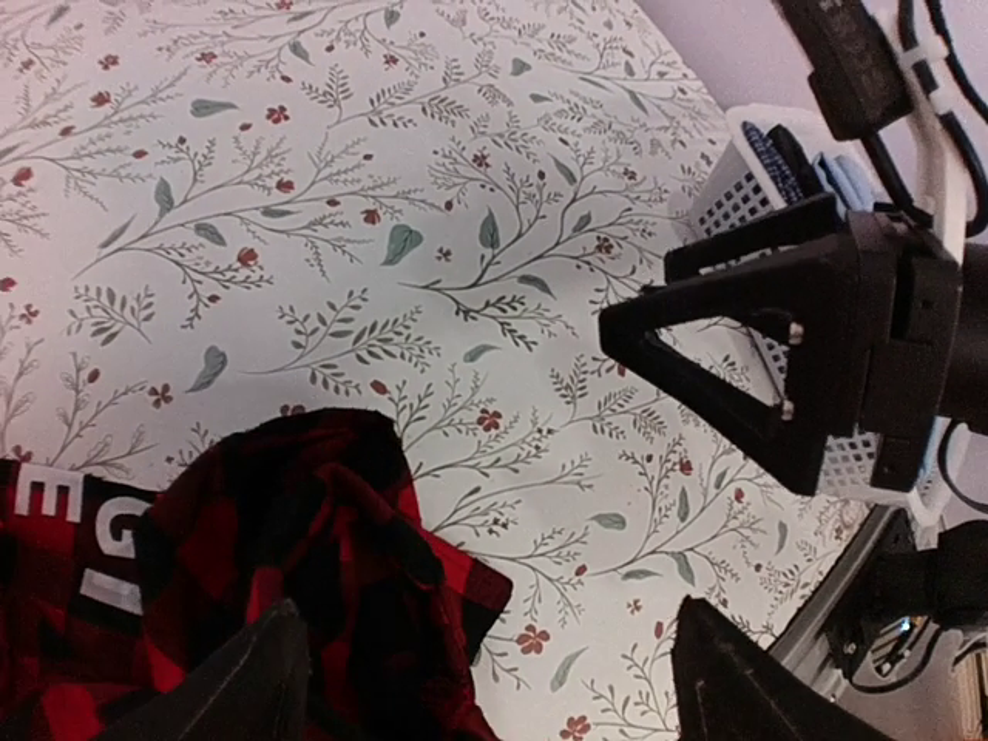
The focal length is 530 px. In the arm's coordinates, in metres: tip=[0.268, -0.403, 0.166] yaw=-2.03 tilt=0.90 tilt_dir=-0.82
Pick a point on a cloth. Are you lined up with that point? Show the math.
Cloth: pixel (297, 508)
Going straight down, the gripper lands at: (363, 588)
Gap right in the image ≈ -0.033 m
Gap up in the image ≈ 0.033 m
Image right, in the arm's axes = (cos(yaw), sin(yaw)) = (cos(-2.03), sin(-2.03)) = (-0.443, -0.896)
Image up, in the arm's axes = (-sin(yaw), cos(yaw)) = (0.896, -0.443)
Move = gap right × image right + gap up × image up = -0.033 × (-0.443, -0.896) + 0.033 × (0.896, -0.443) = (0.044, 0.015) m
Target = tip + move = (0.268, -0.403) + (0.044, 0.015) = (0.312, -0.388) m
Length of the move = √(0.044² + 0.015²) = 0.046 m
Lined up (within 0.02 m)? 0.046 ≥ 0.02, so no
